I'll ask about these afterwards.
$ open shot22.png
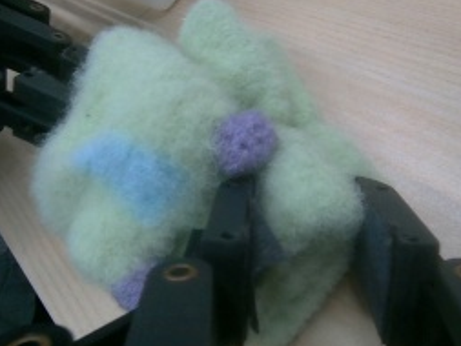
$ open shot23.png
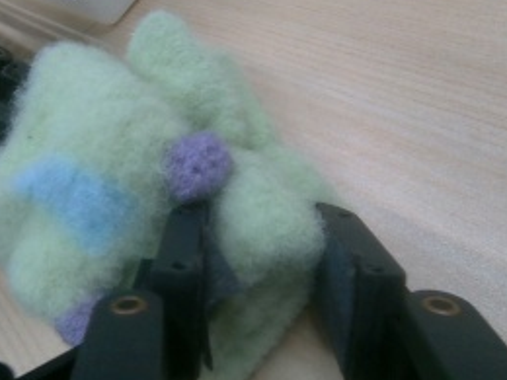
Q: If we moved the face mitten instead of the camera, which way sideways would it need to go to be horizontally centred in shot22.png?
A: Right.
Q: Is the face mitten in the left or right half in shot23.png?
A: Left.
